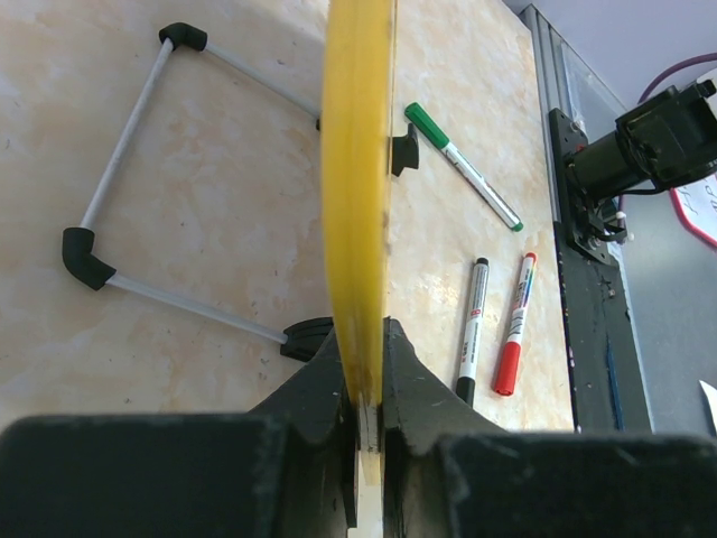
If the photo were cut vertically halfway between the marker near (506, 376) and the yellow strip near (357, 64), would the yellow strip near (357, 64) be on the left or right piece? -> Left
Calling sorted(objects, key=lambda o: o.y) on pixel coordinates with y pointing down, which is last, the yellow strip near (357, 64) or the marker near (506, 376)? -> The marker
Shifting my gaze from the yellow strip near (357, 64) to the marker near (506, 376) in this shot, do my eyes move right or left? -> Right
